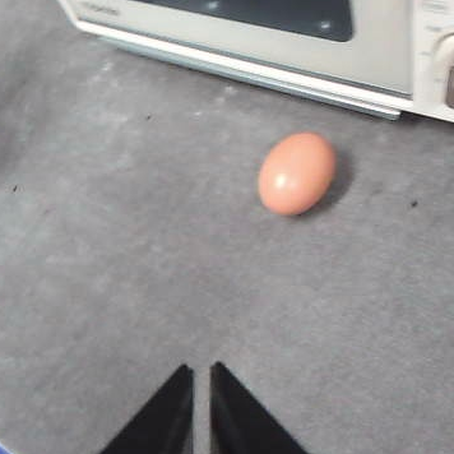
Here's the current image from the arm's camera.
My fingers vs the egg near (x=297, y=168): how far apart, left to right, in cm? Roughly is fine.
My estimate is 6 centimeters to the right.
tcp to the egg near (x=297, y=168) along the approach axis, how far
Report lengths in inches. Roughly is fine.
Approx. 9 inches.
